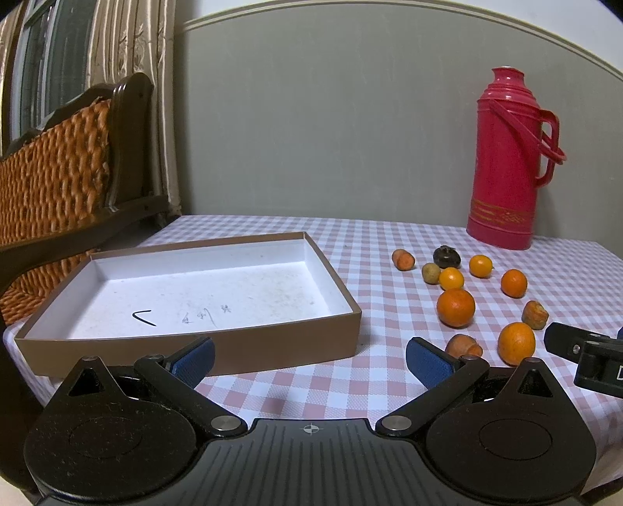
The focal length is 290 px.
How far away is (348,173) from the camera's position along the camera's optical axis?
63.0 cm

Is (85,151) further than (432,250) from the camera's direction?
Yes

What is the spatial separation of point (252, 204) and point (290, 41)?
16.62 inches

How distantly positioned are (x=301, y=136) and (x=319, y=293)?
434mm

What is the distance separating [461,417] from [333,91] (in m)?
0.66

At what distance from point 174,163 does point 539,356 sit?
2.685ft

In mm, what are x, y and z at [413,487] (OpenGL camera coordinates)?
(19, -41, -40)

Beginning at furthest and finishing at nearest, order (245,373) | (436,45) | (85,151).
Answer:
(85,151), (436,45), (245,373)

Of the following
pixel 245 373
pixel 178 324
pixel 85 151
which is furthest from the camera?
pixel 85 151

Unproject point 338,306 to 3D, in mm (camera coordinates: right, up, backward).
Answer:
(26, -37, -272)

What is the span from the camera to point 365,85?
540mm

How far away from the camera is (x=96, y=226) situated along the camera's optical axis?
1.433 feet

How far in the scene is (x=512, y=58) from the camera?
0.42 m

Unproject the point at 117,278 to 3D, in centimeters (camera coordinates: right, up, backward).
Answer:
(-28.7, -1.6, -36.2)

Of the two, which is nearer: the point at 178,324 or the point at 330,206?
the point at 178,324

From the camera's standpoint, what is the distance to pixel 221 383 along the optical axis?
0.21 meters

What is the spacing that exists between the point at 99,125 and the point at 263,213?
49.1 cm

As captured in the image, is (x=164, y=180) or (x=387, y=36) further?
(x=164, y=180)

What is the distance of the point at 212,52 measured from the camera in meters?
0.56

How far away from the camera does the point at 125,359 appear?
0.19 metres

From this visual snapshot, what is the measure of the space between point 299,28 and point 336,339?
2.212ft

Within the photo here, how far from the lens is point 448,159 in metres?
0.57

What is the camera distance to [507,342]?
20.6 cm
